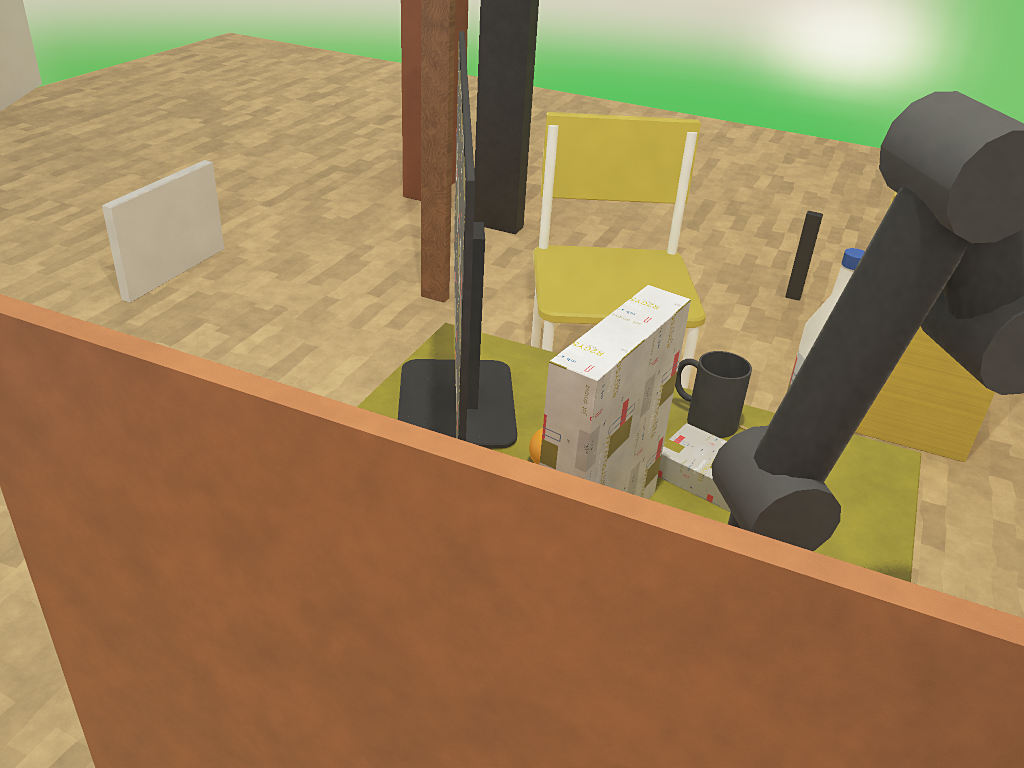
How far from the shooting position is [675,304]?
3.330 ft

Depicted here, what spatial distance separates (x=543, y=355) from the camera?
57.61 inches

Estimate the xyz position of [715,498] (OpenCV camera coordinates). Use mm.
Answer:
(266, 150, 1171)

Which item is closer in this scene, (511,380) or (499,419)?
(499,419)

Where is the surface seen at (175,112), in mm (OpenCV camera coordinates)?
(-1834, -1480, 4877)

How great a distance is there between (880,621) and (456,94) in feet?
12.607

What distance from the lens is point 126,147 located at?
14.408 feet

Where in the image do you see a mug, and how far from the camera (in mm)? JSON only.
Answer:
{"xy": [716, 392], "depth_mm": 1259}

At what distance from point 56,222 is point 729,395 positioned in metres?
3.281

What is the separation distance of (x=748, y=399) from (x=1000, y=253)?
7.016 ft

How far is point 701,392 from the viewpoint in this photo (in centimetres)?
127.7

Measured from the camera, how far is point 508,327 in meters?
3.137

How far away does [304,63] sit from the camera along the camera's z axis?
5853 millimetres

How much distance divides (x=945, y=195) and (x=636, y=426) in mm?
433

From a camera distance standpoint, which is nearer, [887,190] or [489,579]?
[489,579]

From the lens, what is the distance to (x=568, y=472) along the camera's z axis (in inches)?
37.51

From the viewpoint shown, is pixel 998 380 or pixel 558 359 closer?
pixel 998 380

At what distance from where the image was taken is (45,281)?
126.91 inches
